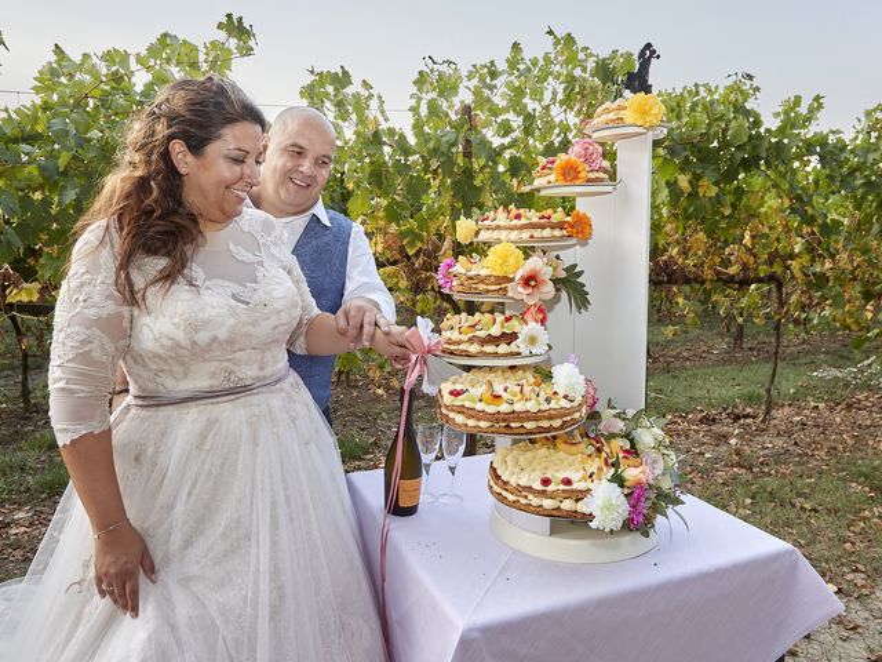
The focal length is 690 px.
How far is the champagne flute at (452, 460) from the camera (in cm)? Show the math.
Endpoints: (454, 429), (451, 505)
Actual size ≈ 25.8 cm
Apparent size = sqrt((454 - 451)^2 + (505 - 429)^2) = 76 px
Depth = focal length * actual size / apparent size = 690 * 25.8 / 76 = 234.2 cm
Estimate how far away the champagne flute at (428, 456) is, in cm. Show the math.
Endpoints: (428, 423), (428, 501)
Actual size ≈ 25.9 cm
Apparent size = 501 - 423 = 78 px
Depth = focal length * actual size / apparent size = 690 * 25.9 / 78 = 229.1 cm
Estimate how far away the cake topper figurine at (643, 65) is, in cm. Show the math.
Endpoints: (647, 42), (636, 94)
Actual size ≈ 19.8 cm
Apparent size = sqrt((647 - 636)^2 + (94 - 42)^2) = 53 px
Depth = focal length * actual size / apparent size = 690 * 19.8 / 53 = 257.8 cm
